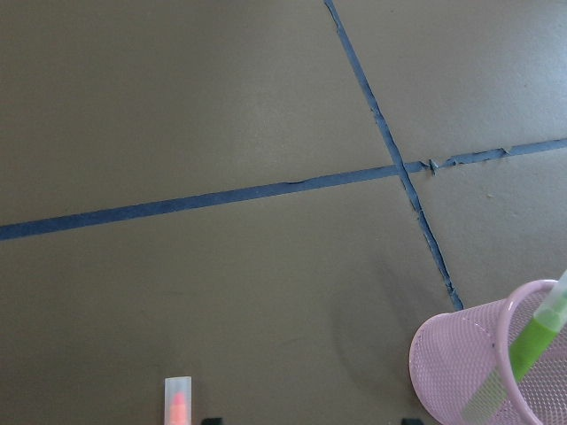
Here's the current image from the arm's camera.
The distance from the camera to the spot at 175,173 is 0.31 m.
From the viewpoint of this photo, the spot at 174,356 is 0.26 m away.
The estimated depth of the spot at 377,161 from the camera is 0.36 m.
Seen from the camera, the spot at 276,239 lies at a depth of 0.31 m.
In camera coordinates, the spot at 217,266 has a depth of 0.29 m.
